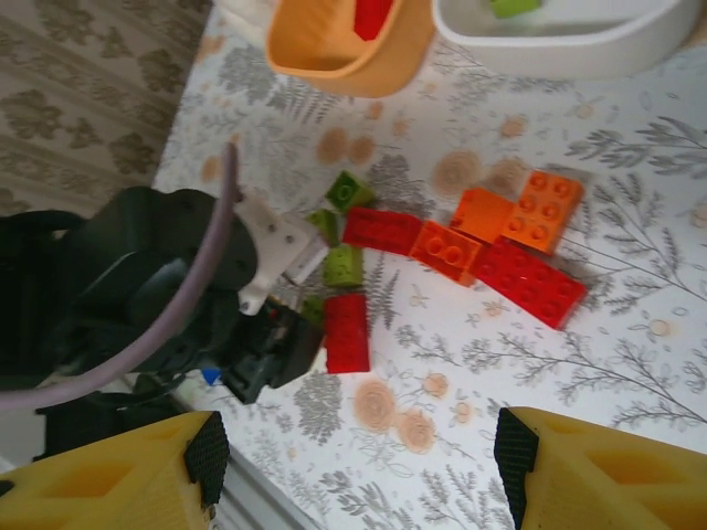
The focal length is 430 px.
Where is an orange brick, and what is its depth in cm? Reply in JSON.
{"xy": [548, 201], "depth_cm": 27.3}
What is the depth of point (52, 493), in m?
0.061
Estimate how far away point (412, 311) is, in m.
0.340
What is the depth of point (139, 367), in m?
0.238
